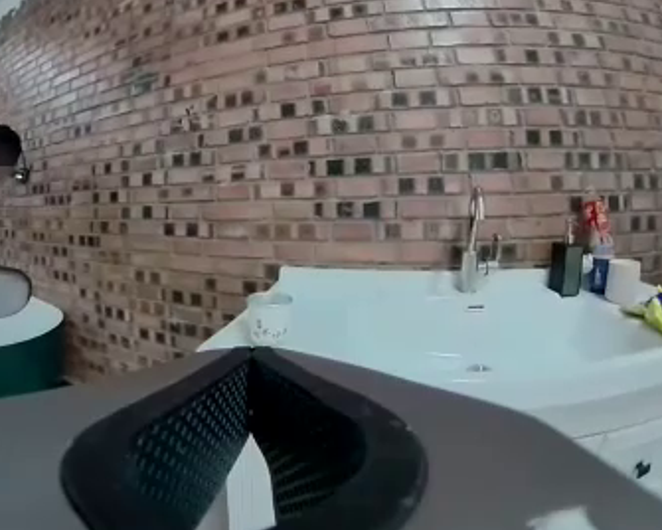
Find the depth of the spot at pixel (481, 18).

27.0in

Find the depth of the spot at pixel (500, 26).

27.0in

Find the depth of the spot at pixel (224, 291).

36.6in

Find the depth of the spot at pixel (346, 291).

31.5in

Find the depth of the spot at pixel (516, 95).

28.6in

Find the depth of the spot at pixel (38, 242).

39.6in

